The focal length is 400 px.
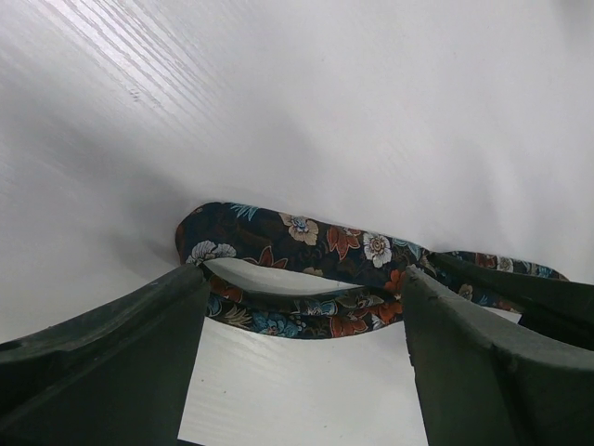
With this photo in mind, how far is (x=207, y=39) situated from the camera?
0.172 metres

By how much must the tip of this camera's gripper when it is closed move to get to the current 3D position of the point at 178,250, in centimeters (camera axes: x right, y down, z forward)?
(-5.7, -0.5, 4.1)

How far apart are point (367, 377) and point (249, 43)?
0.241m

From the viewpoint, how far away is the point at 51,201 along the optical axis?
0.163 m

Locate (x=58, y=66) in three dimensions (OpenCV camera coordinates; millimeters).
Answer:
(-87, -57, 151)

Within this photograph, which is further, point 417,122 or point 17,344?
point 417,122

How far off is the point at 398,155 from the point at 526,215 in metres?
0.171

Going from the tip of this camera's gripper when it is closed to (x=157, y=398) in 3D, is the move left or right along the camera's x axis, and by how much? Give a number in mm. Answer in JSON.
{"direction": "left", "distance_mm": 39}

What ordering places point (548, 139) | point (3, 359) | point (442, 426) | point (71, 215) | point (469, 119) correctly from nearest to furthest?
point (3, 359)
point (442, 426)
point (71, 215)
point (469, 119)
point (548, 139)

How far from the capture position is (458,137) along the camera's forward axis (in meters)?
0.267

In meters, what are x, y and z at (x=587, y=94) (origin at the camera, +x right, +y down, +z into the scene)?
(0.247, -0.109, 0.330)

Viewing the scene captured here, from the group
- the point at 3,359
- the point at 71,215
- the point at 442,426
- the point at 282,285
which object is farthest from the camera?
the point at 282,285

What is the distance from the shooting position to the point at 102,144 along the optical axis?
0.165 meters

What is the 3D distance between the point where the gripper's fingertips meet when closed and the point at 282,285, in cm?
8.0

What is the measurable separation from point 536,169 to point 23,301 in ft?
1.177

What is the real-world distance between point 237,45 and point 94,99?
0.063 m

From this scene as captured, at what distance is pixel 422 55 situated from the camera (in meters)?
0.230

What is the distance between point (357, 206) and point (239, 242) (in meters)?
0.081

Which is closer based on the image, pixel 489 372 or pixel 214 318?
pixel 489 372

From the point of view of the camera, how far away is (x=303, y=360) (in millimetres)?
260

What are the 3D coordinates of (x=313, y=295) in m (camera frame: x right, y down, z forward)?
(0.010, 0.043, 0.237)

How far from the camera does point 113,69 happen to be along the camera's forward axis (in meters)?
0.159

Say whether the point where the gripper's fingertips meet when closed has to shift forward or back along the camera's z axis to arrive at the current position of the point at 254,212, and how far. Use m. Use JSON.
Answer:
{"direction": "forward", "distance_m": 0.051}

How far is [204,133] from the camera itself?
0.603ft

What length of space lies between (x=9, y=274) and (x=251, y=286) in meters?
0.106

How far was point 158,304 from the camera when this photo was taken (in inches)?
4.21

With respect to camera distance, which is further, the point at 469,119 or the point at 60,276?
the point at 469,119
